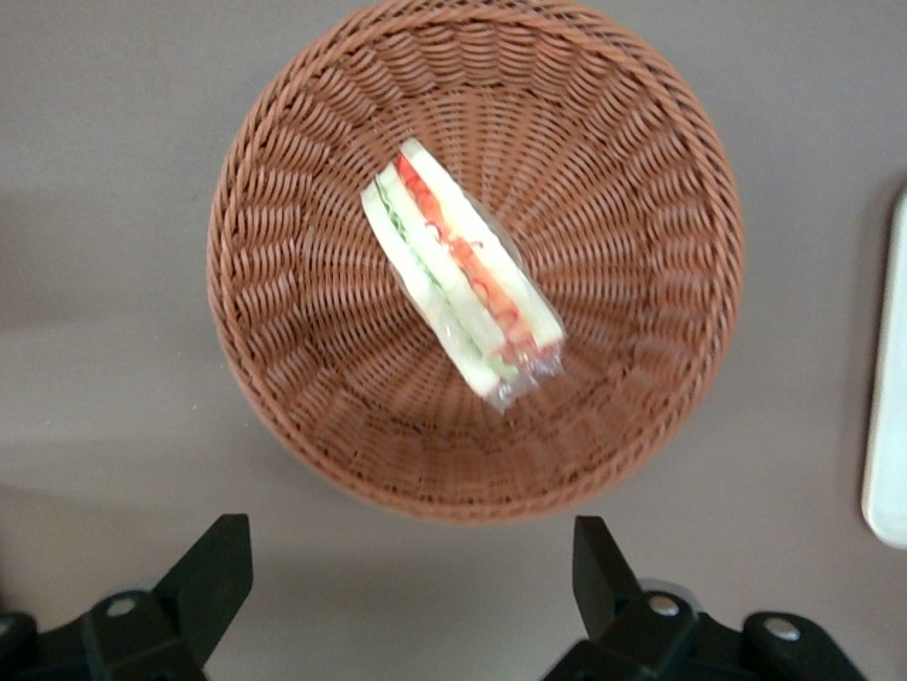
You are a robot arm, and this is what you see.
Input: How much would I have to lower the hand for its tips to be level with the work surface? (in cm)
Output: 20.9 cm
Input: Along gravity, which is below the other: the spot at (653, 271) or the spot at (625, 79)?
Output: the spot at (653, 271)
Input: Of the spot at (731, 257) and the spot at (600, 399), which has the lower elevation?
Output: the spot at (600, 399)
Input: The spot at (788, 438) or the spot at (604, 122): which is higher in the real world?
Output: the spot at (604, 122)
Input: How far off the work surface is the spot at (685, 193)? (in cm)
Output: 4.2 cm
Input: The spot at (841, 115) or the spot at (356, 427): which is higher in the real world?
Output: the spot at (356, 427)
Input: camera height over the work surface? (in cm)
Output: 35.4 cm
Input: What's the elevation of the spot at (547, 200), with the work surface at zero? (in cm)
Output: 1.7 cm
